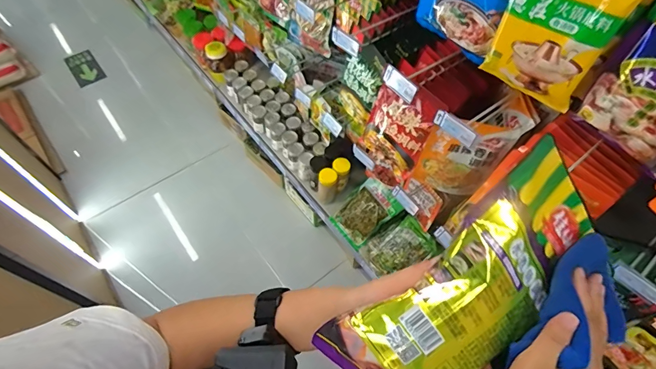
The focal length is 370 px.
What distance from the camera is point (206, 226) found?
1.80 m

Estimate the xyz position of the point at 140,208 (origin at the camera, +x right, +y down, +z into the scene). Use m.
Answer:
(-0.830, 0.108, 1.646)

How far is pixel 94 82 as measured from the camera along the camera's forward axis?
2.28m

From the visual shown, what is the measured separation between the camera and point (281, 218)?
1.76 m

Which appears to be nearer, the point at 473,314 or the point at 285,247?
the point at 473,314

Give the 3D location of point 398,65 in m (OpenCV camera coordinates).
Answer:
(0.180, -0.304, 0.954)

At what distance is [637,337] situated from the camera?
736 millimetres

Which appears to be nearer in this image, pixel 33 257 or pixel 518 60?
pixel 518 60

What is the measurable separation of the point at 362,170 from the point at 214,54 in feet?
3.06

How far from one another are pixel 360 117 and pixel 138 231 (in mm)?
1130

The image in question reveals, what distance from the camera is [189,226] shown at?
1.78m

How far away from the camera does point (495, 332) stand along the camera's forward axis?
326mm

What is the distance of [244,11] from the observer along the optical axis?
5.502 feet

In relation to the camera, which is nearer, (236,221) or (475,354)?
(475,354)

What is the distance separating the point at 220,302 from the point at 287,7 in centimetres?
120.4

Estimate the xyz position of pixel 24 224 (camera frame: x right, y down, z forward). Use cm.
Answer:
(-89.7, 11.7, 110.1)

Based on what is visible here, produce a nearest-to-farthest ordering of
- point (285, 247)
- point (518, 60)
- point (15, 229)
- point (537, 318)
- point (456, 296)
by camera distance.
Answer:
point (456, 296) → point (537, 318) → point (518, 60) → point (15, 229) → point (285, 247)

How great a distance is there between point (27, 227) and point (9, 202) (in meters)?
0.09

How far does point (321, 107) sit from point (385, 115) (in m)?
0.45

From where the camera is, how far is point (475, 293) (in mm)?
304

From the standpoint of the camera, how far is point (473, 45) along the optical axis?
75.0cm

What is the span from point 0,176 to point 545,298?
1.60 metres

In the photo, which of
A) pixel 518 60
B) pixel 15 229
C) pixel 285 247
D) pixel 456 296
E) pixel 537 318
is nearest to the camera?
pixel 456 296
